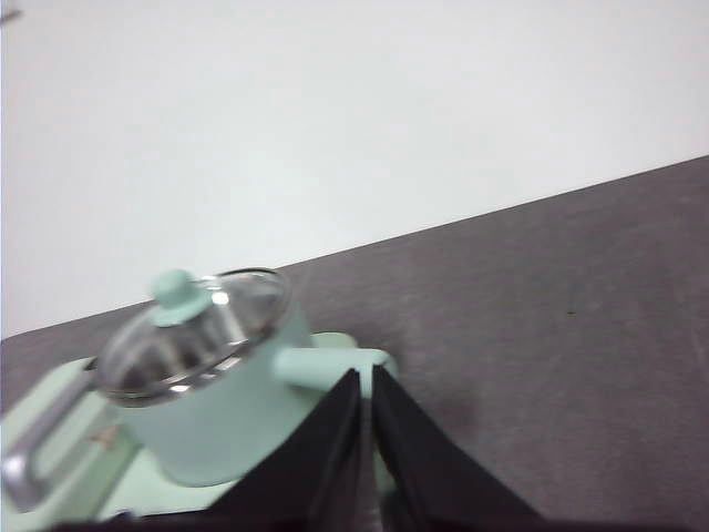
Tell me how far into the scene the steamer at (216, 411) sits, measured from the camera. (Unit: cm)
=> approximately 33.2 cm
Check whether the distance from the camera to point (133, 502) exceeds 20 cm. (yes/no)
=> yes
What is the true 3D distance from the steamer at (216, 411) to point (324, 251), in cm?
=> approximately 50.0 cm
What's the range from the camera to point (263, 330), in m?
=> approximately 0.347 m
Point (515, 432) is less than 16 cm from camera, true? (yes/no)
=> no
